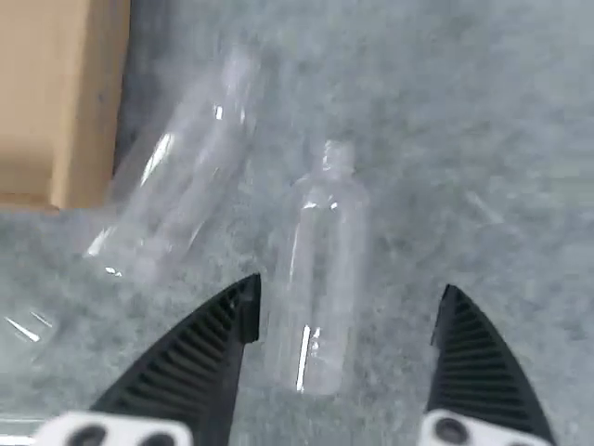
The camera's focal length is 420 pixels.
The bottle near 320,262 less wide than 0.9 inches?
No
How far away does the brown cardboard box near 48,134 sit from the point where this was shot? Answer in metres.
0.209 metres
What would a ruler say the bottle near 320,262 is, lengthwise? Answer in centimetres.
13.1 centimetres
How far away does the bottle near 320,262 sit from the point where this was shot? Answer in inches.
8.6 inches
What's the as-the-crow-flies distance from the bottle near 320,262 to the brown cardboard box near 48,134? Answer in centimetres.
15.0 centimetres
